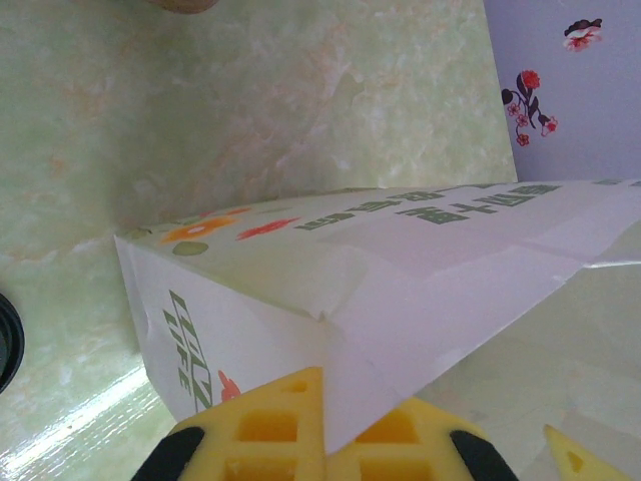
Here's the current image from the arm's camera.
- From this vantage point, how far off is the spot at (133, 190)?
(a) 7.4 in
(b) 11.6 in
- (b) 11.6 in
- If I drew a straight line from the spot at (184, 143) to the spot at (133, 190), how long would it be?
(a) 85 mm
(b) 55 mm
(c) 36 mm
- (b) 55 mm
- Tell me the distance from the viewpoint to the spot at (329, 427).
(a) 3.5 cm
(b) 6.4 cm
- (b) 6.4 cm
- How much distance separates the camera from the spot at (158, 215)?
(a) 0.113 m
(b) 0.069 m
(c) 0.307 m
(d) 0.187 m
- (c) 0.307 m
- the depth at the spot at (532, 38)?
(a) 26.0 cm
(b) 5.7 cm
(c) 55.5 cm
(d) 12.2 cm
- (c) 55.5 cm
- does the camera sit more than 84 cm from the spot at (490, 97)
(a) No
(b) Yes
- (a) No
